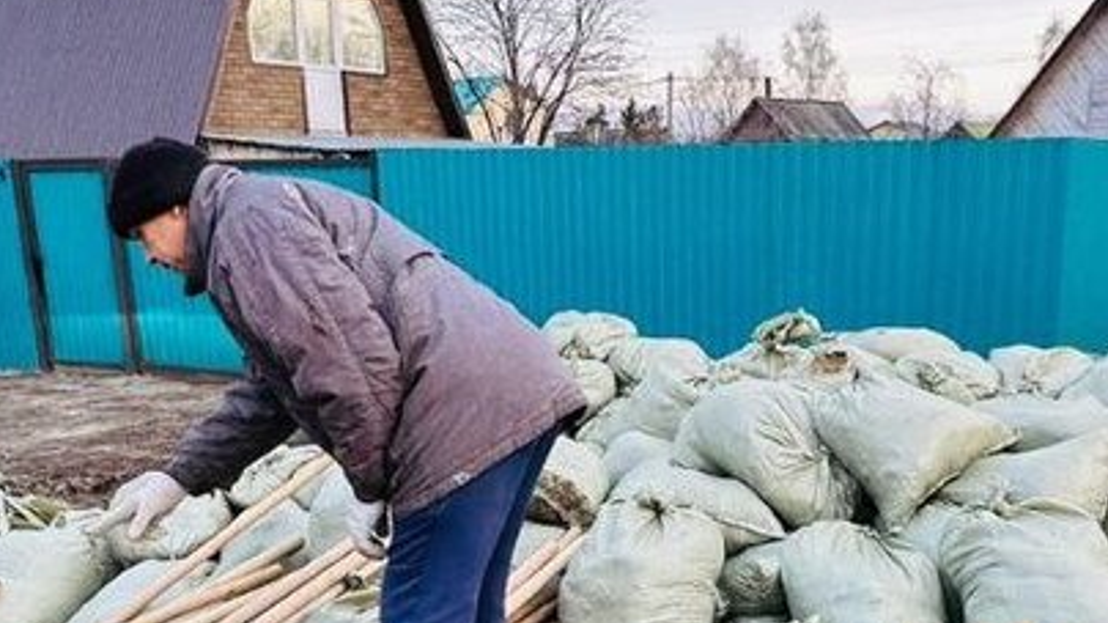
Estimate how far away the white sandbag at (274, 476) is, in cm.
397.7
